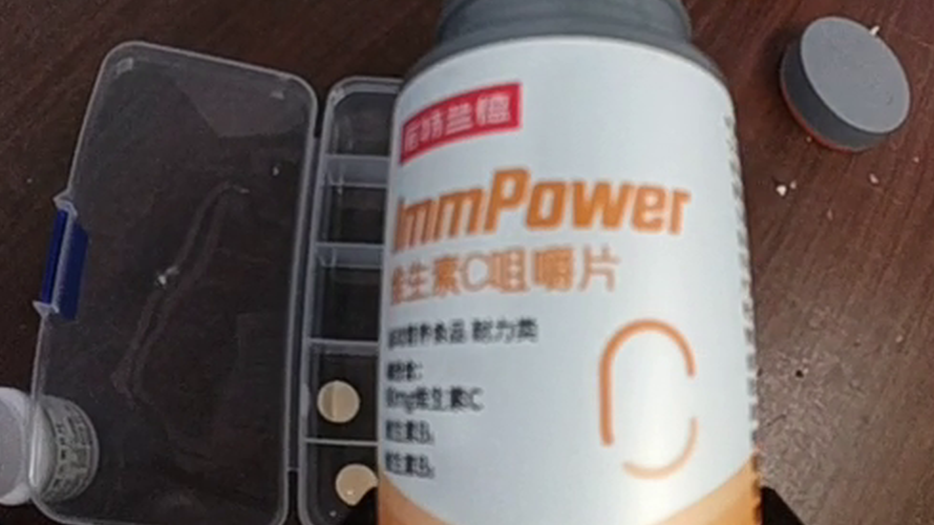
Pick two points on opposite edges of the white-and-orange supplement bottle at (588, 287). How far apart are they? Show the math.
Physical span ≈ 4.6 cm
Endpoints: (382, 287), (749, 287)
Span in the image = 749 - 382 = 367 px
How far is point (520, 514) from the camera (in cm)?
5.9
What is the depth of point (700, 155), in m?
0.08
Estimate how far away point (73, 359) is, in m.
0.15
